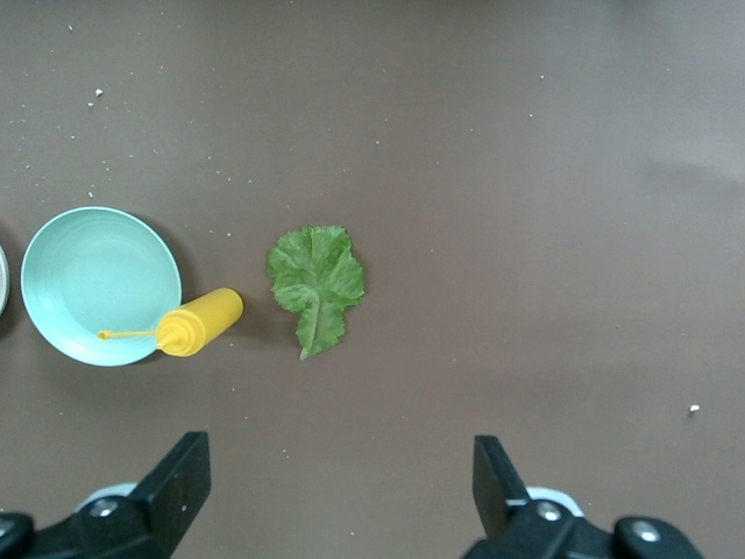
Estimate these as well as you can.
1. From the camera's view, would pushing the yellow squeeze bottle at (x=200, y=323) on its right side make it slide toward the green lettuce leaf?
no
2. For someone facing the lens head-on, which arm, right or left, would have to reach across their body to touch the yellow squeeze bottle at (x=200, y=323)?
left
